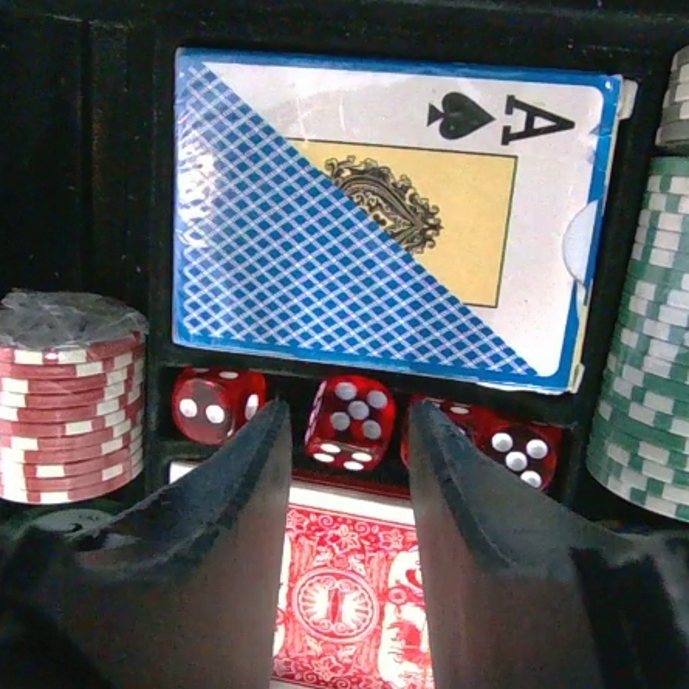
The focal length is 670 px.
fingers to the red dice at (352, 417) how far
Approximately 0.9 centimeters.
